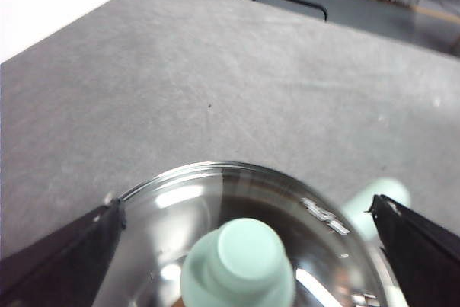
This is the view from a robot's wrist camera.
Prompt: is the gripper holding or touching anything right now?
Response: It doesn't look like it's holding anything; the fingers are open, though their contact with anything out of frame can't be seen.

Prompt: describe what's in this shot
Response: A wrist-camera view of a shiny round lid with a mint green knob, on what looks like a pot with a matching handle, against a grey surface, with dark gripper fingers at both sides.

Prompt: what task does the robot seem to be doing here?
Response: It looks like it's lining up to grab the lid by its knob, or has just let go of it, but one frame can't tell which.

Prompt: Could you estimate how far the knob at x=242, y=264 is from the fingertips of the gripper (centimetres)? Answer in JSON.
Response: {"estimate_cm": 2.6}

